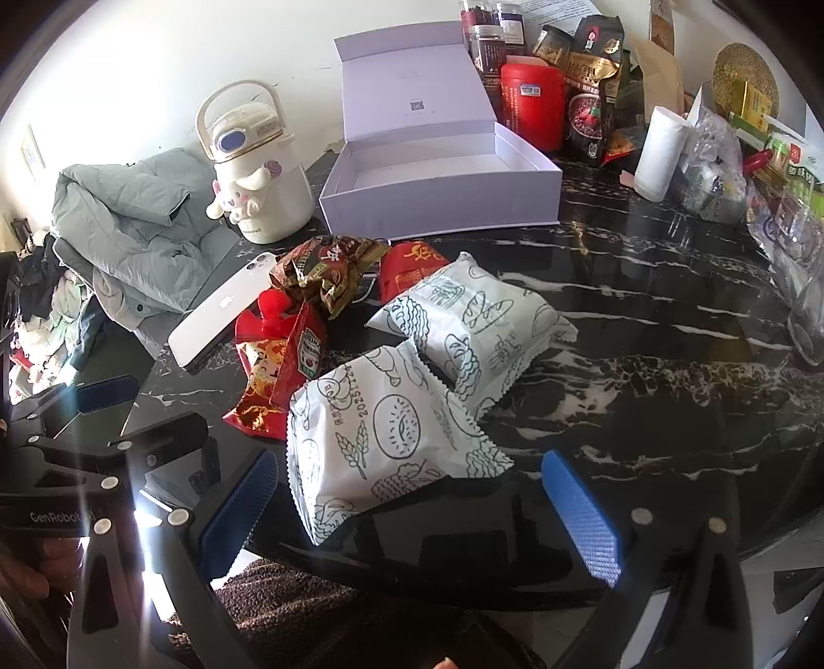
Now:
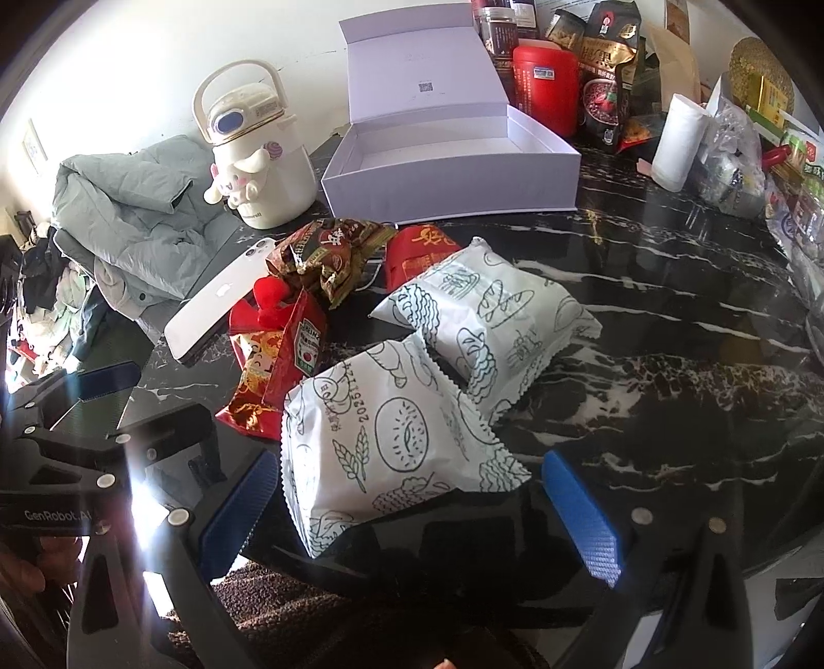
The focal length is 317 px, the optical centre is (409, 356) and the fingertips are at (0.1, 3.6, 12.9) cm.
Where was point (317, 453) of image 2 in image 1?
[321, 445]
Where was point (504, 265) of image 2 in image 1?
[488, 278]
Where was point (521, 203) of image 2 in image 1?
[506, 218]
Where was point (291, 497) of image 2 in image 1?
[296, 489]
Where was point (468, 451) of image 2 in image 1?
[456, 442]
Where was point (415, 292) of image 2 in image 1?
[407, 303]
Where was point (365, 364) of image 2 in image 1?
[363, 366]
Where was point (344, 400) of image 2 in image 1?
[345, 398]
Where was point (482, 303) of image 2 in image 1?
[466, 312]
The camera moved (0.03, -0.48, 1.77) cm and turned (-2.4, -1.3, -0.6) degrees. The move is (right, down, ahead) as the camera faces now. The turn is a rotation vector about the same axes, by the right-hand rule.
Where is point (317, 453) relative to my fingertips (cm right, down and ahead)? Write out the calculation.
Match in image 1: (321, 445)
Lens distortion: small
Corrected for the turn = (321, 445) rotated by (2.4, 1.3, 0.6) degrees = (329, 429)
Parallax in y = 429 - 453 = -24 px
Pixels from centre = 429 - 356 = 73 px
Depth = (focal length * move down - pixels from centre * move ahead) / parallax = (317 * (-0.48) - 73 * 1.77) / (-24) = (-152.16 - 129.21) / (-24) = -281.37 / (-24) = 11.7 cm
Right of the camera: about -3.6 cm
Down from the camera: about 3.8 cm
From the fingertips = (right, down, depth) - fingertips = (-3.6, 3.8, 11.7) - (0.1, 3.6, 12.9) = (-3.7, 0.2, -1.2) cm
Is that point where the fingertips would close? maybe
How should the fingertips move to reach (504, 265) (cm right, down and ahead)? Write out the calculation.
Match in image 1: (488, 278)
Lens distortion: small
Corrected for the turn = (488, 278) rotated by (2.4, 1.3, 0.6) degrees = (498, 264)
Parallax in x = 498 - 504 = -6 px, too small to triangulate
Estimated depth: about 14.8 cm
Right of the camera: about 4.8 cm
Down from the camera: about -4.5 cm
From the fingertips = (right, down, depth) - fingertips = (4.8, -4.5, 14.8) - (0.1, 3.6, 12.9) = (4.7, -8.1, 1.9) cm
Is that point where the fingertips would close? no
